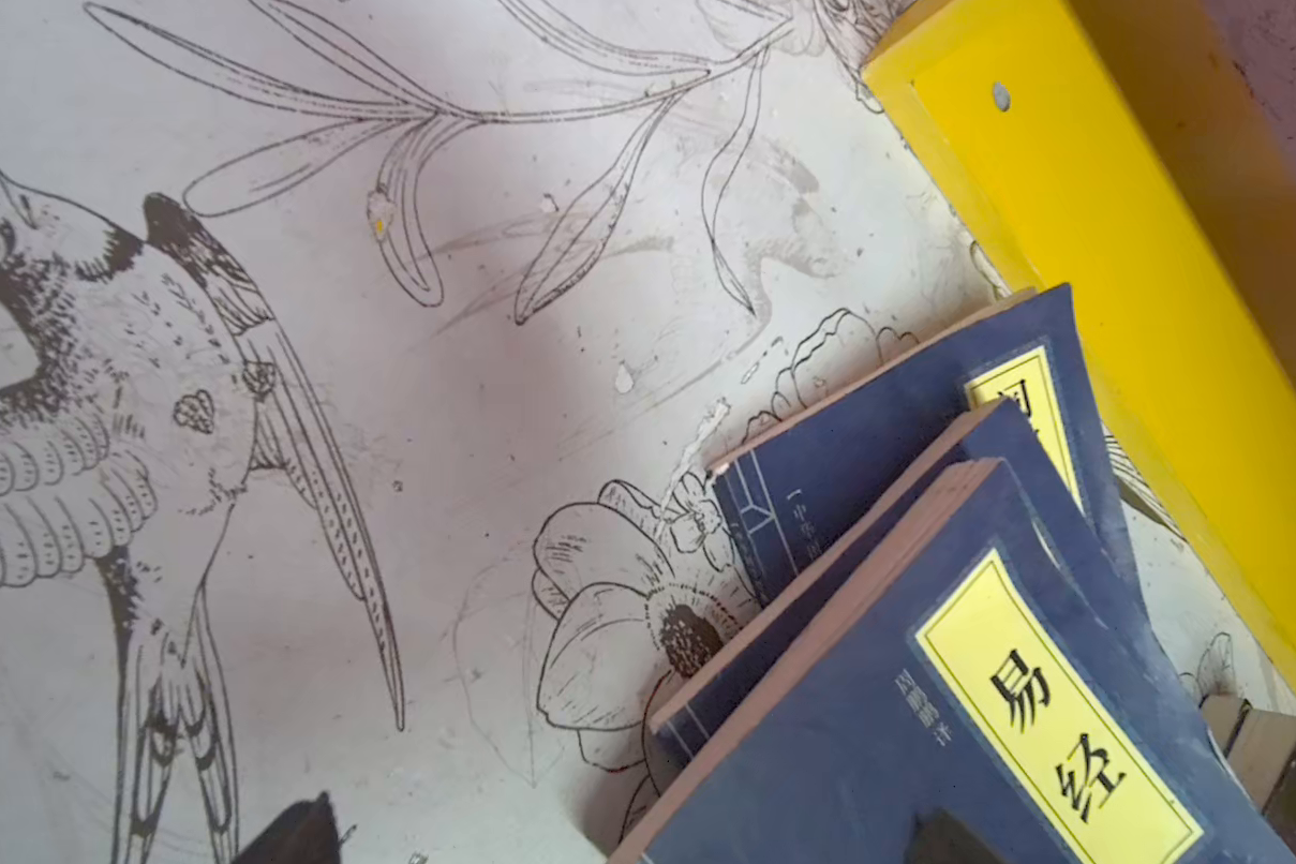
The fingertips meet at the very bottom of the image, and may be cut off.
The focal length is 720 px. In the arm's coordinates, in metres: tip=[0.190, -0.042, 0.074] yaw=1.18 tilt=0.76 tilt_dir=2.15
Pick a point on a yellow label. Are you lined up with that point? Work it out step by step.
Yellow label: pixel (1098, 790)
Going straight down, the gripper lands at: (455, 736)
Error right in the picture ≈ 0.155 m
Error up in the picture ≈ -0.022 m
Picture right, in the arm's axes = (cos(yaw), sin(yaw)) = (cos(1.18), sin(1.18)) = (0.381, 0.925)
Picture up, in the arm's axes = (-sin(yaw), cos(yaw)) = (-0.925, 0.381)
Move = error right * picture right + error up * picture up = 0.155 * (0.381, 0.925) + (-0.022) * (-0.925, 0.381) = (0.079, 0.135) m
Target = tip + move = (0.190, -0.042) + (0.079, 0.135) = (0.269, 0.093) m
Distance to move = sqrt(0.079^2 + 0.135^2) = 0.156 m
Lined up (within 0.02 m)? 0.156 >= 0.02, so no
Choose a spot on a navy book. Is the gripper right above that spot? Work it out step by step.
Navy book: pixel (954, 691)
Going straight down, the gripper lands at: (455, 736)
Error right in the picture ≈ 0.113 m
Error up in the picture ≈ 0.003 m
Picture right, in the arm's axes = (cos(yaw), sin(yaw)) = (cos(1.18), sin(1.18)) = (0.381, 0.925)
Picture up, in the arm's axes = (-sin(yaw), cos(yaw)) = (-0.925, 0.381)
Move = error right * picture right + error up * picture up = 0.113 * (0.381, 0.925) + 0.003 * (-0.925, 0.381) = (0.040, 0.106) m
Target = tip + move = (0.190, -0.042) + (0.040, 0.106) = (0.230, 0.064) m
Distance to move = sqrt(0.040^2 + 0.106^2) = 0.113 m
Lined up (within 0.02 m)? 0.113 >= 0.02, so no
